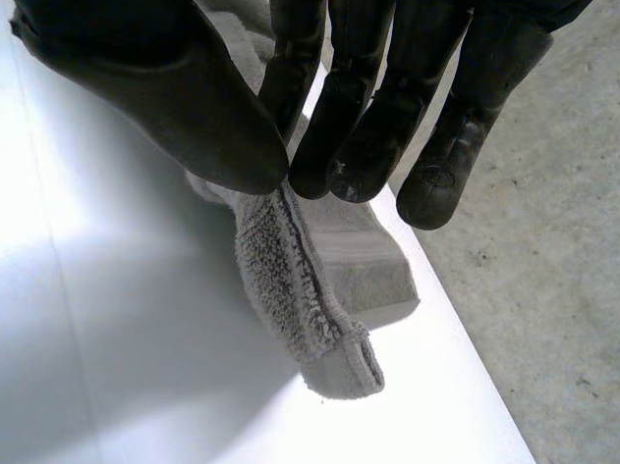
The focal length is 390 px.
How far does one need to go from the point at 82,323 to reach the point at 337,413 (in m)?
0.183

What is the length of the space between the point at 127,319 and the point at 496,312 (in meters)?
0.530

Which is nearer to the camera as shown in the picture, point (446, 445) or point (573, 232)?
point (446, 445)

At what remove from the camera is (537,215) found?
544 millimetres

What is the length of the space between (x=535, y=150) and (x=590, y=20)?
0.589ft

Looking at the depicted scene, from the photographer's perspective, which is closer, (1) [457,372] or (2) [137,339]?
(2) [137,339]

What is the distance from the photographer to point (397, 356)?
0.392 m

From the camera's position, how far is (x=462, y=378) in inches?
19.41

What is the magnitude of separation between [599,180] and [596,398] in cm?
28.4

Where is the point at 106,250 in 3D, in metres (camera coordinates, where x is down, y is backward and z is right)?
(0.010, -0.209, -0.111)

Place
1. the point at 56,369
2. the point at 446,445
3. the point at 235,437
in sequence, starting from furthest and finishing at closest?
the point at 446,445 > the point at 235,437 > the point at 56,369

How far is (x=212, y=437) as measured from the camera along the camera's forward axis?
0.656 feet

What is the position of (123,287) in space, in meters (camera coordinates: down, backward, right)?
(0.030, -0.204, -0.099)

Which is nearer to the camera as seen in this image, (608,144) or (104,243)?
(104,243)

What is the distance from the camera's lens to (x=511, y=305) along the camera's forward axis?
56.0 cm

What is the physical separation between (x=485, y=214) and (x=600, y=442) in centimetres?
32.8

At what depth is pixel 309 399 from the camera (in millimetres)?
265

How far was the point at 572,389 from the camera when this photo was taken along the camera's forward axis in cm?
51.7

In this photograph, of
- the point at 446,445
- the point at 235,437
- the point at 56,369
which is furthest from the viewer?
the point at 446,445

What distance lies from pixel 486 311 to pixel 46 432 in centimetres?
56.7

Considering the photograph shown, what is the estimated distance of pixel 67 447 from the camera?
0.150 meters

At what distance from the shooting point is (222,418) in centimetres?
21.0

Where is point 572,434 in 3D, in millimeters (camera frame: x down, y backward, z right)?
(270, -516, 349)
